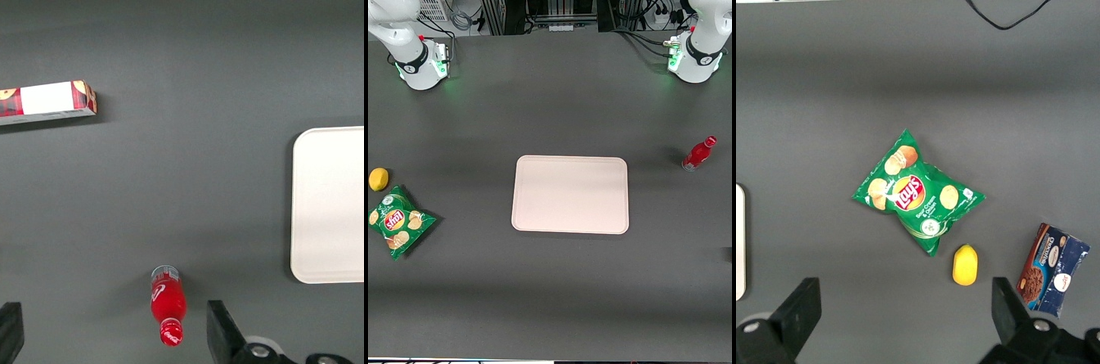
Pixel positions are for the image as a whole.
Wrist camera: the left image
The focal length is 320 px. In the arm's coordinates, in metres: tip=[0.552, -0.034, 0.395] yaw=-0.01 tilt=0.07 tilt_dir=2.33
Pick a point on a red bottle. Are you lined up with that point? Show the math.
Red bottle: pixel (168, 304)
Where the gripper would land: (138, 204)
Offset right in the picture ~ 0.045 m
Offset up in the picture ~ -0.124 m
Picture right, in the arm's axes = (cos(yaw), sin(yaw)) = (cos(-0.01), sin(-0.01)) = (1.000, -0.010)
Picture up, in the arm's axes = (-sin(yaw), cos(yaw)) = (0.010, 1.000)
Move = offset right * picture right + offset up * picture up = 0.045 * (1.000, -0.010) + (-0.124) * (0.010, 1.000) = (0.044, -0.124) m
New position = tip + move = (0.552, -0.034) + (0.044, -0.124) = (0.596, -0.158) m
Distance to move = sqrt(0.044**2 + (-0.124)**2) = 0.132 m
Lined up (within 0.02 m)? 0.132 >= 0.02, so no
